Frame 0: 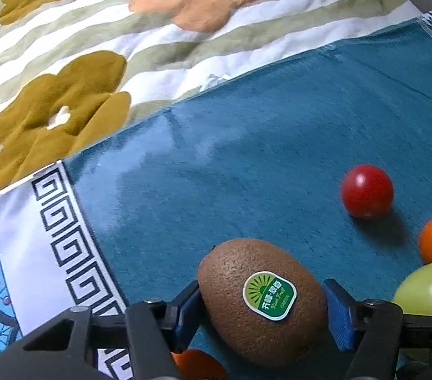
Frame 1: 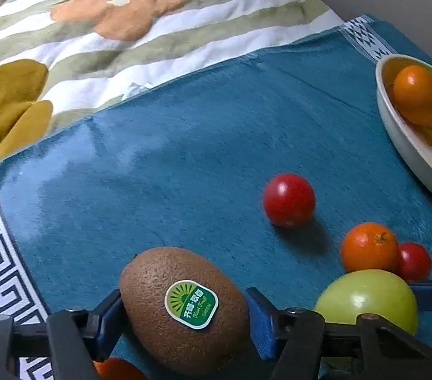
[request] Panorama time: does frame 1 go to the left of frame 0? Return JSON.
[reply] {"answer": "no"}
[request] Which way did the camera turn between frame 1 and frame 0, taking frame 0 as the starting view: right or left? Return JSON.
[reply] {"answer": "right"}
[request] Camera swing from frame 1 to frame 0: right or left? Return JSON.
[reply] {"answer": "left"}
